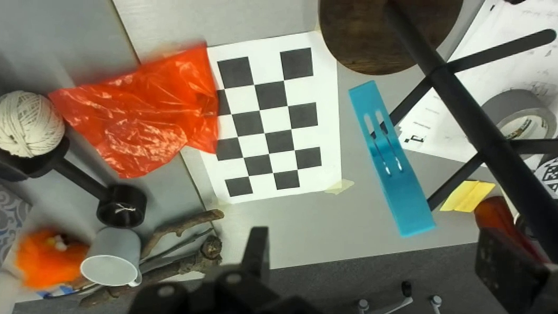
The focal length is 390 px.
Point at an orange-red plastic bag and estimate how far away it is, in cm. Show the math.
Position in the image: (144, 113)
Endpoints: (85, 137), (216, 96)
Size in the image = √((216 - 85)² + (137 - 96)²) = 137 px
Actual size ≈ 18.3 cm
Depth = focal length × actual size / size in the image = 390 × 18.3 / 137 = 52.1 cm
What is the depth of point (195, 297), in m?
0.11
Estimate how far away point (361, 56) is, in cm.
48.4
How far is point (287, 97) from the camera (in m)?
0.53
